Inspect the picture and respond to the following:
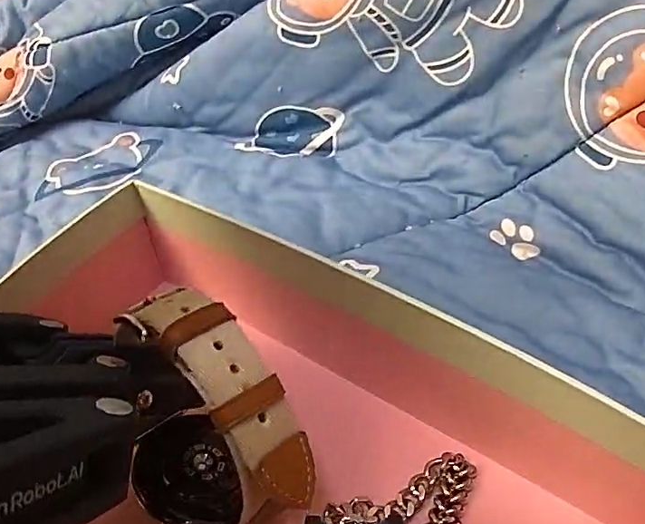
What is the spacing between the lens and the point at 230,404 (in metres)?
0.111

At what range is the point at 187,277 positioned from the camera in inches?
7.92

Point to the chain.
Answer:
(433, 490)

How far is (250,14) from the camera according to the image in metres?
0.258

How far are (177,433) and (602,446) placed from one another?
105mm

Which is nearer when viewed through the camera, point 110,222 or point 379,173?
point 110,222

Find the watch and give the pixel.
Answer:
[216, 428]

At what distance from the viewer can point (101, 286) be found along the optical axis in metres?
0.188

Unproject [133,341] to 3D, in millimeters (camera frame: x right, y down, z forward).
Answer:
(-43, 17, 121)

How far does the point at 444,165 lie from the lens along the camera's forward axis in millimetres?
237

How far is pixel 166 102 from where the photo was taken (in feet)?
0.953

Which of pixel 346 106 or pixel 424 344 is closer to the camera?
pixel 424 344

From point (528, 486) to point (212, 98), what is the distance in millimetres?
234

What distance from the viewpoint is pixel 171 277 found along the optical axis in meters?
0.209

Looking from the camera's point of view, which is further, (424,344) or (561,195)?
(561,195)

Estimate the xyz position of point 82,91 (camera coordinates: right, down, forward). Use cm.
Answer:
(-13.7, -10.5, 29.3)

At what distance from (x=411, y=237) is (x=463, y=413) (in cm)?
9.0

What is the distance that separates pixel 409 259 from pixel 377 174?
0.187 feet

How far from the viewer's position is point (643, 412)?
0.157 metres

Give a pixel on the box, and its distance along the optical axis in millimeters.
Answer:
(441,325), 132 millimeters
